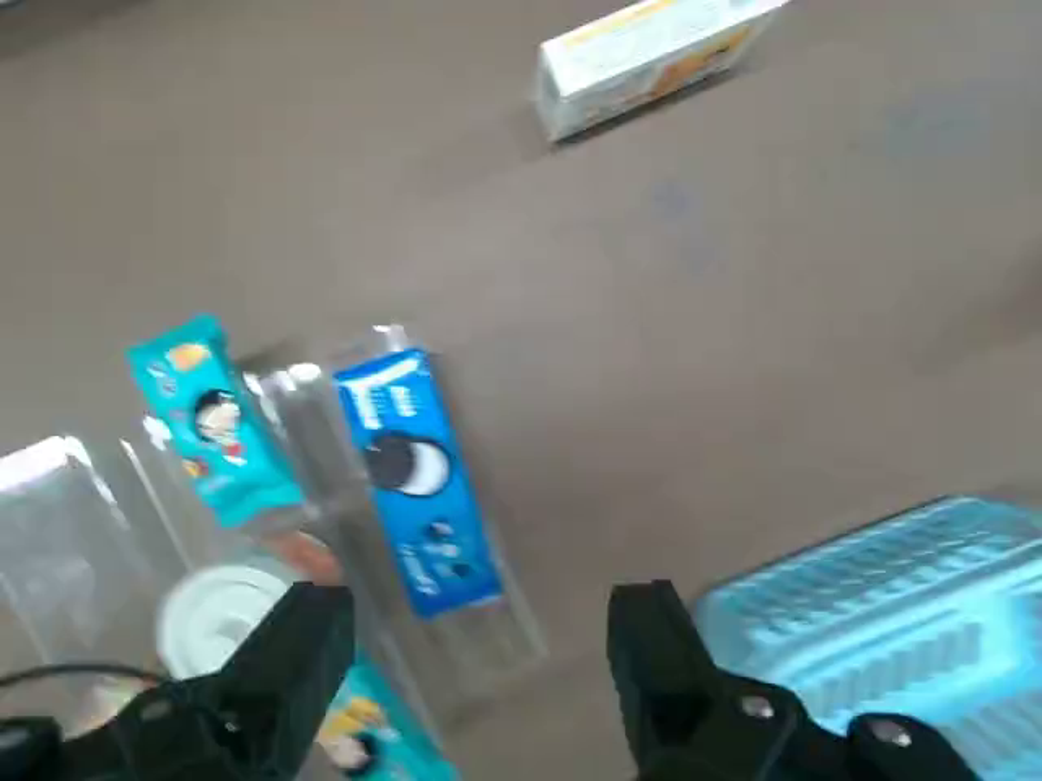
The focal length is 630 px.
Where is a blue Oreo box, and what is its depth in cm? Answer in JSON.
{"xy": [429, 511], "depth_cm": 41.8}
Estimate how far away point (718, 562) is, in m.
0.519
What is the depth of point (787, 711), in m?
0.090
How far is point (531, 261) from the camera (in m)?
0.493
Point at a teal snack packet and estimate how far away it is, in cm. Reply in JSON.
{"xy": [189, 383], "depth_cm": 36.5}
